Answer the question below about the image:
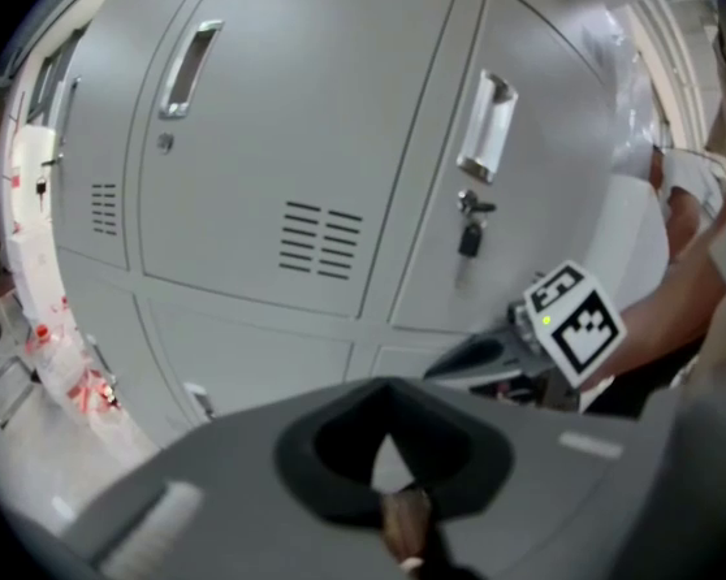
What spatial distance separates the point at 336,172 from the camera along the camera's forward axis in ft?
0.443

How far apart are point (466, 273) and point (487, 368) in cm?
9.7

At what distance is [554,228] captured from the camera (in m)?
0.162

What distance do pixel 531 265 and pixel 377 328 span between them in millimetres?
198

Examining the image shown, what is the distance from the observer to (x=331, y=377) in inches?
9.13

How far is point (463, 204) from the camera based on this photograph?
14.9 cm

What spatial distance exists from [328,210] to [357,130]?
0.214 feet

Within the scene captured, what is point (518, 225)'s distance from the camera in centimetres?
16.0

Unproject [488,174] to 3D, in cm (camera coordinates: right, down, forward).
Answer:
(11.0, -10.3, 13.7)

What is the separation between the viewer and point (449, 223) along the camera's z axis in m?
0.156

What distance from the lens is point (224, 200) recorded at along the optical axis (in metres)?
0.139

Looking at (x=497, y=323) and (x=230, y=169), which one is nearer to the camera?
(x=230, y=169)

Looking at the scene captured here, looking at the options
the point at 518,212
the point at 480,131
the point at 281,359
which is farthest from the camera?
the point at 281,359

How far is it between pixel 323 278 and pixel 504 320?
229 mm

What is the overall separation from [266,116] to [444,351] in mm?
298

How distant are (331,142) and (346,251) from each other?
0.088 meters

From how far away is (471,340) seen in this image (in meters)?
0.217

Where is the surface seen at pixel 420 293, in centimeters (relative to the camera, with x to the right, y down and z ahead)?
(5.7, 0.3, 18.7)

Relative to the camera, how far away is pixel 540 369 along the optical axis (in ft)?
0.408

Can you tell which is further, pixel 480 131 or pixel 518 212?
pixel 518 212

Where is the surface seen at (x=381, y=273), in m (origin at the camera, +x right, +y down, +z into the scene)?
(0.017, -0.015, 0.175)

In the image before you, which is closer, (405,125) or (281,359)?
(405,125)

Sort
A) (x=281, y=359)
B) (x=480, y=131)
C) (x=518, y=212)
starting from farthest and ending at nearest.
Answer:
(x=281, y=359), (x=518, y=212), (x=480, y=131)
